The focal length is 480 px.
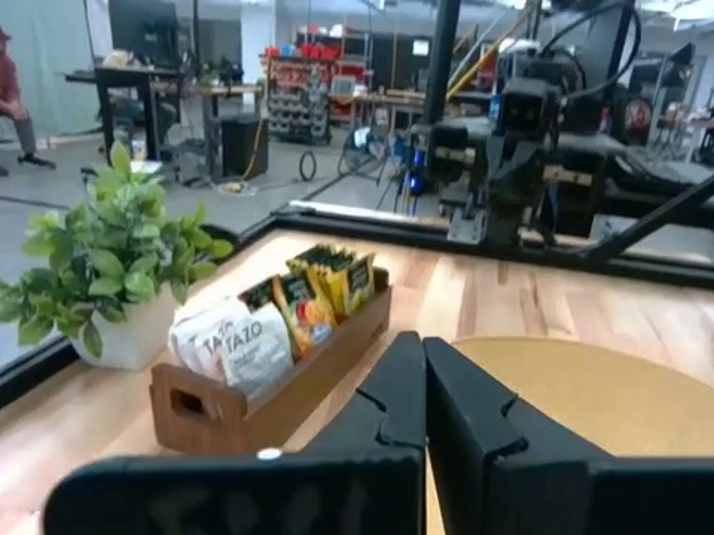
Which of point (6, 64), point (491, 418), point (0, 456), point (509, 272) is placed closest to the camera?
point (491, 418)

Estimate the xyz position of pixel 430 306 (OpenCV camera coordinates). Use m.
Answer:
(0.085, 0.045, 0.550)

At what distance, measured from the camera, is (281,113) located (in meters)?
4.531

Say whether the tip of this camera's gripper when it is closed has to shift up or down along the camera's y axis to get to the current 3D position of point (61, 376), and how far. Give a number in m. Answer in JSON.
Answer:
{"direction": "down", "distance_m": 0.061}

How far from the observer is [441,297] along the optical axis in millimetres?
569

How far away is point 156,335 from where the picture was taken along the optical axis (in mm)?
401

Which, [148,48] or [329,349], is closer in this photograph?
[329,349]

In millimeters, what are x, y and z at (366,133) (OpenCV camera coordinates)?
(90, -1181, 4246)

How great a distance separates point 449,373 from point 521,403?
15 mm

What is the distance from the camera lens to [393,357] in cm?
9.0

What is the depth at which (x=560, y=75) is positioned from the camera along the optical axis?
0.472 metres

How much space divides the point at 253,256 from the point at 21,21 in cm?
449.9

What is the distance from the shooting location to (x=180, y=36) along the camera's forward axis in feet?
12.716

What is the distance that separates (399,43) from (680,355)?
415.7 cm

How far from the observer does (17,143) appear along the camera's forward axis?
3933 millimetres

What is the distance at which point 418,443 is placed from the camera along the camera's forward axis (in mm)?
61

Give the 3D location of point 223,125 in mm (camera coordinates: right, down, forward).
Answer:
(-1082, -1160, 4003)

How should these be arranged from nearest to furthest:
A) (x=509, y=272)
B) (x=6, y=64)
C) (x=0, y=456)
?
(x=0, y=456), (x=509, y=272), (x=6, y=64)

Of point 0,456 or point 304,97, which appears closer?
point 0,456

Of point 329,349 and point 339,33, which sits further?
point 339,33

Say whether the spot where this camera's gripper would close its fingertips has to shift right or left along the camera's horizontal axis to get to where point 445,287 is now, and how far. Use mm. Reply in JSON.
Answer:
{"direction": "right", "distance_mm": 94}

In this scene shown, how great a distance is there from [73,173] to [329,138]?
2101 millimetres

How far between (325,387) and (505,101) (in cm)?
31.9

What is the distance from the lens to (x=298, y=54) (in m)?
4.345

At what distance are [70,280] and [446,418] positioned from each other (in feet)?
1.181

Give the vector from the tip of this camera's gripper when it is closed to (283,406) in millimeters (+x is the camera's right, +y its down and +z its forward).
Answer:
(-67, 77, 231)

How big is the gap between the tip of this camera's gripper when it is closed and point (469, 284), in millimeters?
506
